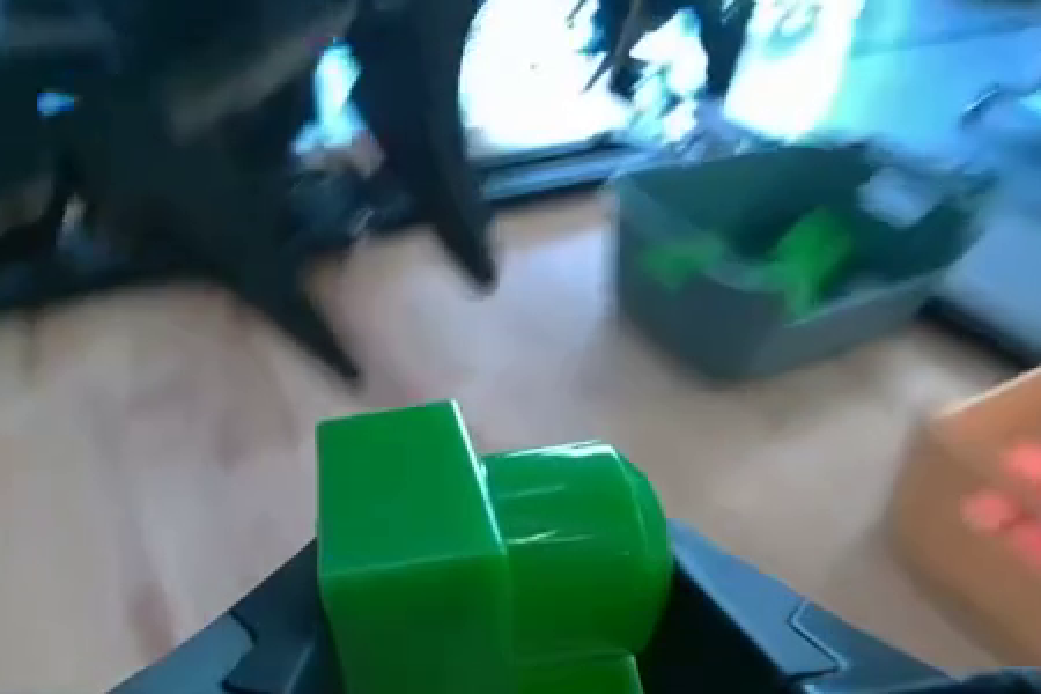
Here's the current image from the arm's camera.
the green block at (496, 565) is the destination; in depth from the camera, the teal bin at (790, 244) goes closer
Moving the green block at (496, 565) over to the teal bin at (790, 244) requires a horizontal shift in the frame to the right.
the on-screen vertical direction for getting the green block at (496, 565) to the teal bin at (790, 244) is up
